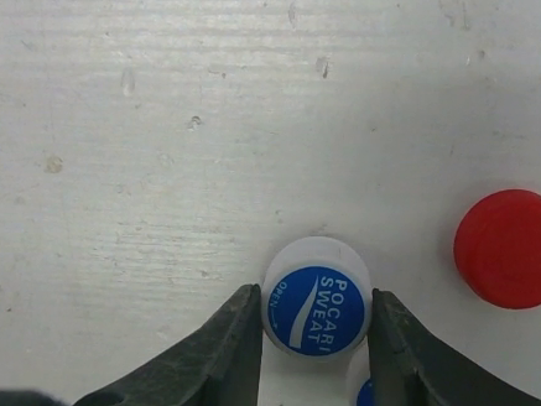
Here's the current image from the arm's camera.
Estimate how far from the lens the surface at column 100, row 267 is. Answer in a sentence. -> The camera depth at the surface at column 100, row 267 is 16.6 centimeters.
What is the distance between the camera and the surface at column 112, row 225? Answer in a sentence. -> The camera sees the surface at column 112, row 225 at a depth of 16.2 centimeters.
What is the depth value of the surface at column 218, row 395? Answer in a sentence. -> The surface at column 218, row 395 has a depth from the camera of 8.3 centimeters.
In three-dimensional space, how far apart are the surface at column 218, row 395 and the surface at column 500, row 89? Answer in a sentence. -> The actual distance between the surface at column 218, row 395 and the surface at column 500, row 89 is close to 10.8 centimeters.
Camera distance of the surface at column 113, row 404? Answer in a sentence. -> From where the picture was taken, the surface at column 113, row 404 is about 7.2 centimeters away.
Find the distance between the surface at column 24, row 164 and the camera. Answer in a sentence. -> From where the picture was taken, the surface at column 24, row 164 is about 16.3 centimeters away.
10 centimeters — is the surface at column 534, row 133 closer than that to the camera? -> no
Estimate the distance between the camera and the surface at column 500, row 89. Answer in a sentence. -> From the lens, the surface at column 500, row 89 is about 14.0 centimeters away.
